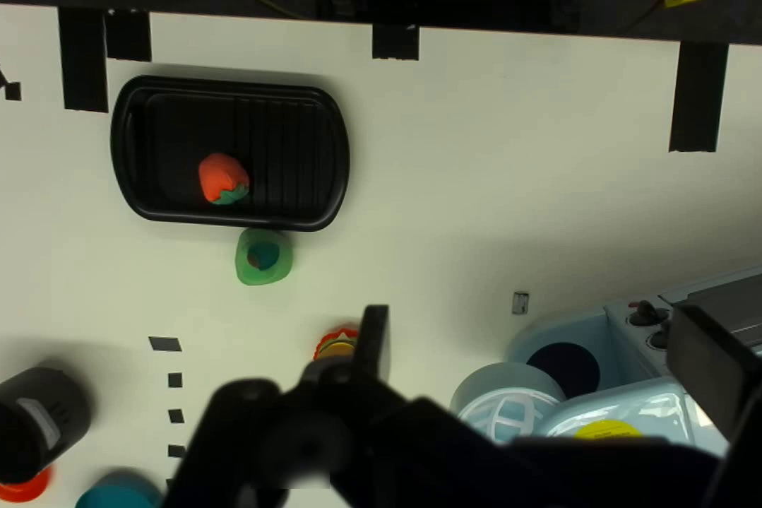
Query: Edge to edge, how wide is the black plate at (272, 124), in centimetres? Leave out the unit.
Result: 15.3
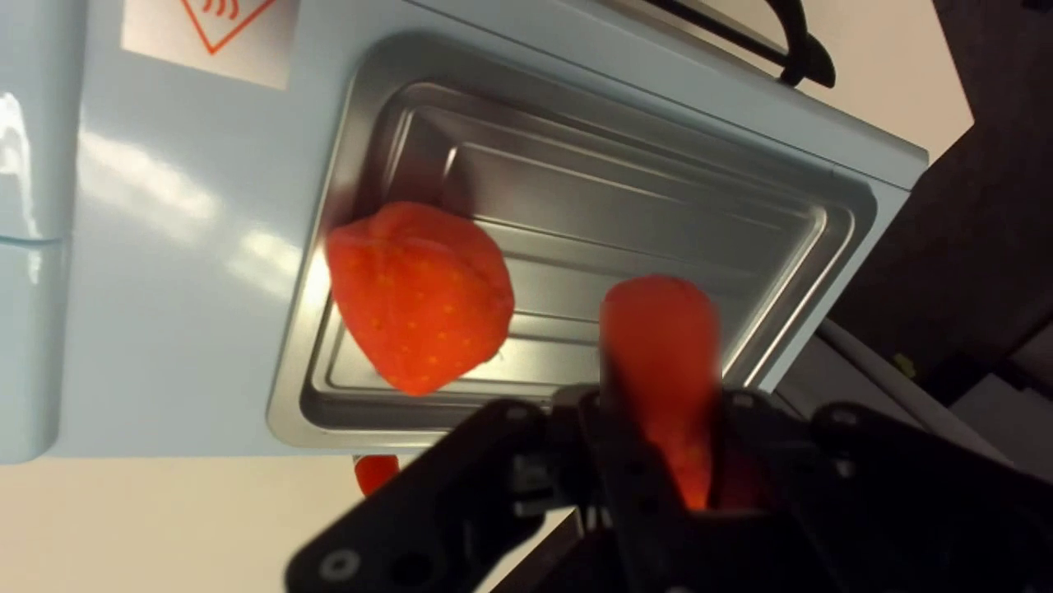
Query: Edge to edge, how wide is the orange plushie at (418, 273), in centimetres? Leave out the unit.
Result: 4.8
